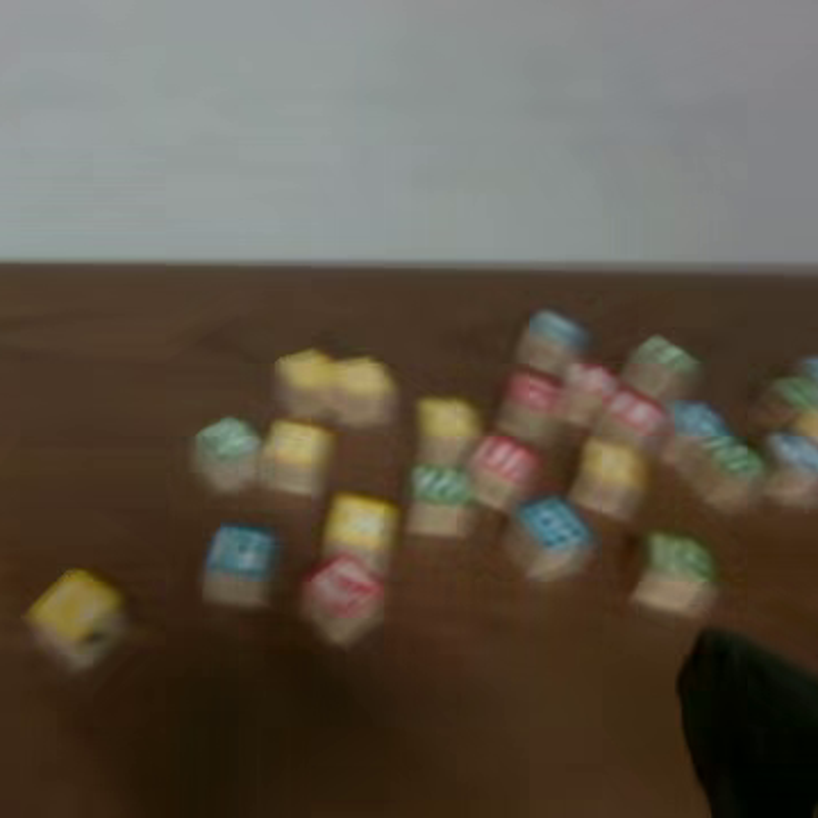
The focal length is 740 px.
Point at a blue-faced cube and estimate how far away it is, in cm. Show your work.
Position in the image: (551, 537)
Opposite edges: (518, 564), (578, 516)
Size in pixels = sqrt((578 - 518)**2 + (564 - 516)**2) = 77 px
True size ~ 4.4 cm
Distance from the camera = focal length * true size / size in pixels = 740 * 4.4 / 77 = 42.3 cm
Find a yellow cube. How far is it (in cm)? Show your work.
Position in the image: (364, 519)
Opposite edges: (329, 523), (392, 539)
Size in pixels = sqrt((392 - 329)**2 + (539 - 523)**2) = 65 px
True size ~ 3.8 cm
Distance from the camera = focal length * true size / size in pixels = 740 * 3.8 / 65 = 43.3 cm
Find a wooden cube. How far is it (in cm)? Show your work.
Position in the image: (76, 621)
Opposite edges: (48, 649), (109, 588)
Size in pixels = sqrt((109 - 48)**2 + (649 - 588)**2) = 86 px
True size ~ 4.1 cm
Distance from the camera = focal length * true size / size in pixels = 740 * 4.1 / 86 = 35.3 cm
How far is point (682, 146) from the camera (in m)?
0.585
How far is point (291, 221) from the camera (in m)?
0.615
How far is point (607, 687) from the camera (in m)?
0.382
